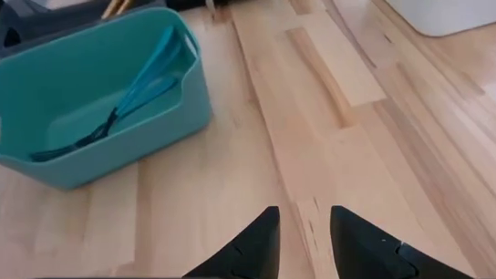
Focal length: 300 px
Distance, please: fingertips to the teal tray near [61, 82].
A: 35 cm B: 52 cm
Answer: A
